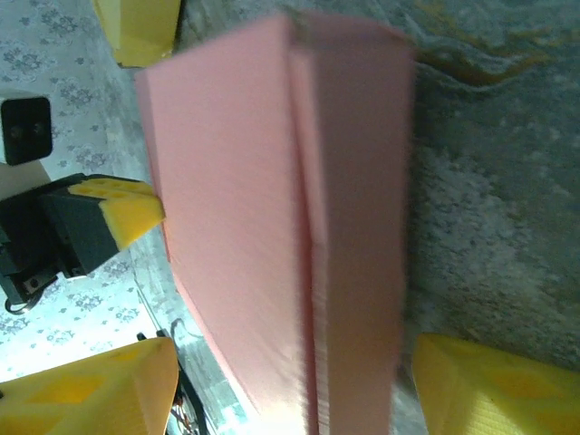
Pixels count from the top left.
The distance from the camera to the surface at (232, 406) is 0.313 m.
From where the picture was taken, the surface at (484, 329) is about 0.087 m away.
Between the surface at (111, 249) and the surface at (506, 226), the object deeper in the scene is the surface at (111, 249).
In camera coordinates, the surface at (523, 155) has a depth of 0.071 m.
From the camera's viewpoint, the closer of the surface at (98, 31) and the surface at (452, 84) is the surface at (452, 84).
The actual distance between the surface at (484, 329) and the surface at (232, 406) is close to 0.284 m.
